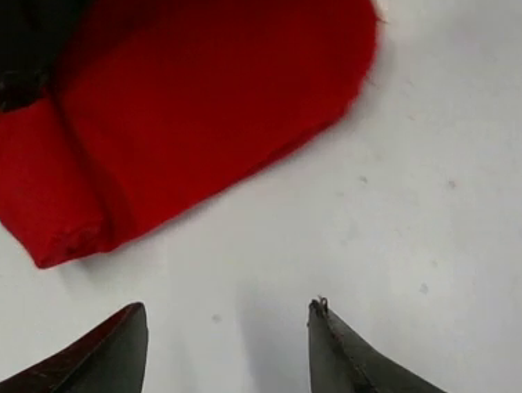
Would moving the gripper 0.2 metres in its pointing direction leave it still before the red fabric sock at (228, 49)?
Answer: No
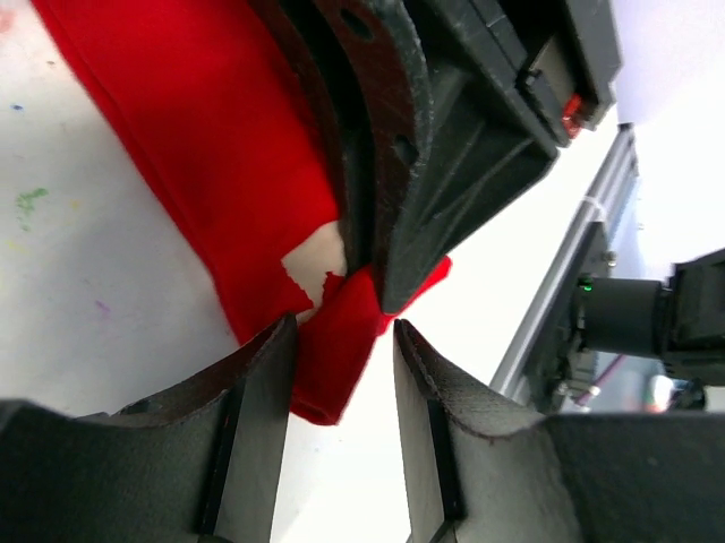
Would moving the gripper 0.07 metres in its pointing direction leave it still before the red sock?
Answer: No
